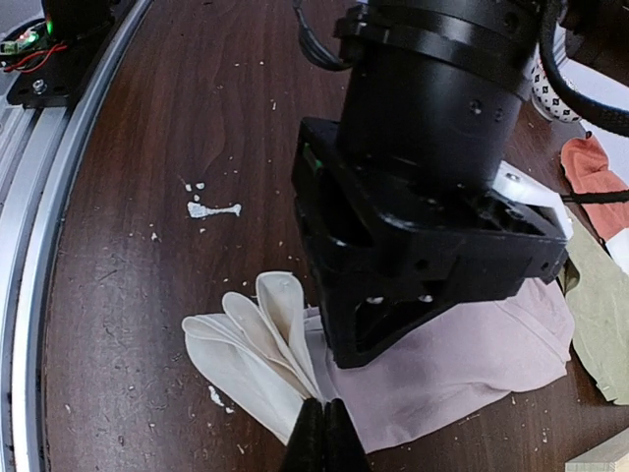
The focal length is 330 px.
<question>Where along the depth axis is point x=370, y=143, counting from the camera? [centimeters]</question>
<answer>Depth: 8.5 centimeters.</answer>
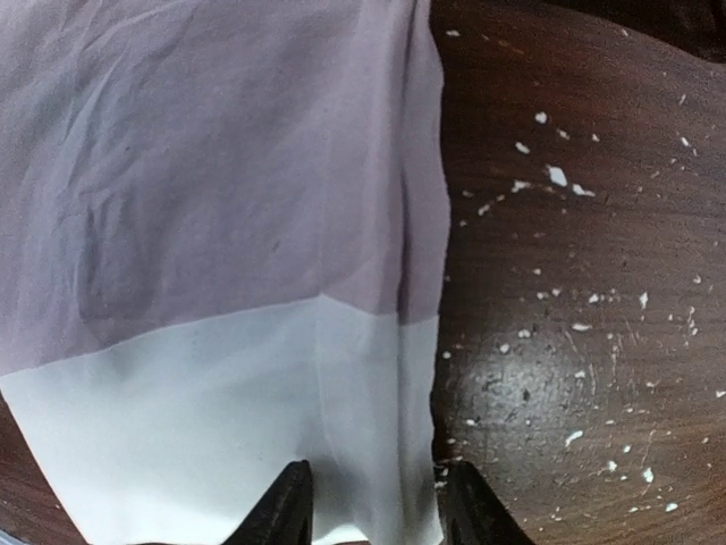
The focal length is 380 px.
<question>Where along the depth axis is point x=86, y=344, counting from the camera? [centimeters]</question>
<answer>Depth: 9.3 centimeters.</answer>
